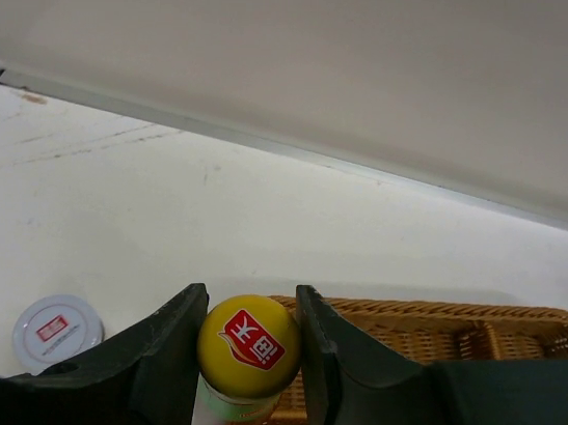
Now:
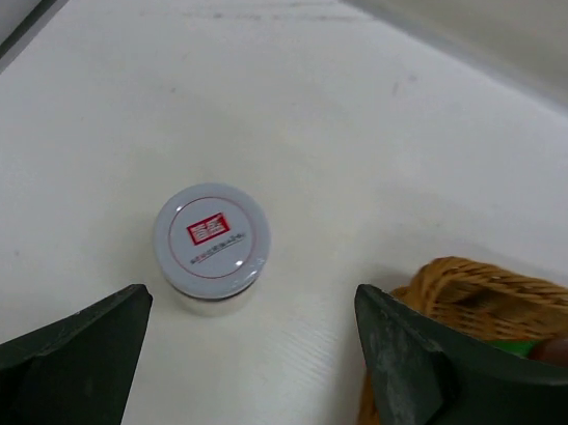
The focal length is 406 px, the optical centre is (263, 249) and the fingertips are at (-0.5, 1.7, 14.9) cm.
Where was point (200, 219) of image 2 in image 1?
[45, 323]
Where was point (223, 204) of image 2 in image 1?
[61, 308]
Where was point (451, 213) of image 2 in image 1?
[262, 261]
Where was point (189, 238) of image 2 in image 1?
[39, 338]
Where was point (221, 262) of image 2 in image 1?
[65, 349]
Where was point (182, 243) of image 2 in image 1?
[34, 343]
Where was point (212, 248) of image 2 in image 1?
[57, 340]
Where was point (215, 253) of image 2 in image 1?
[60, 343]
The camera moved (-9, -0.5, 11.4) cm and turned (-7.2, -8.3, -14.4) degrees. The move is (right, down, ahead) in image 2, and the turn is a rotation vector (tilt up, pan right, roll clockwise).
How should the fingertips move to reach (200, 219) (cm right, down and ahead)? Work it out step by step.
Same point in image 1: (45, 323)
Lens distortion: small
With the camera's turn undone = (45, 323) rotated by (7.2, 8.3, 14.4) degrees = (112, 223)
Parallax in x = 112 - 200 = -88 px
Pixels from centre = 112 - 263 = -151 px
Depth = (focal length · move right - pixels from centre · move ahead) / parallax = (406 · (-9) - (-151) · 11.4) / (-88) = (-3654 - (-1721.4)) / (-88) = -1932.6 / (-88) = 22.0 cm
Right of the camera = (x - centre x) · depth / focal length = (200 - 263) · 22.0 / 406 = -3.4 cm
Down from the camera = (y - centre y) · depth / focal length = (219 - 249) · 22.0 / 406 = -1.6 cm
From the fingertips = (right, down, depth) - fingertips = (-3.4, -1.6, 22.0) - (-0.5, 1.7, 14.9) = (-2.9, -3.3, 7.1) cm
Between the fingers? no
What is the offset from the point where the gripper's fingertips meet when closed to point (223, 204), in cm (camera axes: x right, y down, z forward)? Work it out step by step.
Same point in image 1: (61, 308)
Lens distortion: small
With the camera's turn undone = (61, 308) rotated by (7.2, 8.3, 14.4) degrees = (128, 213)
Parallax in x = 128 - 223 = -95 px
Pixels from centre = 128 - 263 = -135 px
Depth = (focal length · move right - pixels from centre · move ahead) / parallax = (406 · (-9) - (-135) · 11.4) / (-95) = (-3654 - (-1539)) / (-95) = -2115 / (-95) = 22.3 cm
Right of the camera = (x - centre x) · depth / focal length = (223 - 263) · 22.3 / 406 = -2.2 cm
Down from the camera = (y - centre y) · depth / focal length = (204 - 249) · 22.3 / 406 = -2.5 cm
From the fingertips = (right, down, depth) - fingertips = (-2.2, -2.5, 22.3) - (-0.5, 1.7, 14.9) = (-1.7, -4.2, 7.4) cm
Between the fingers? no
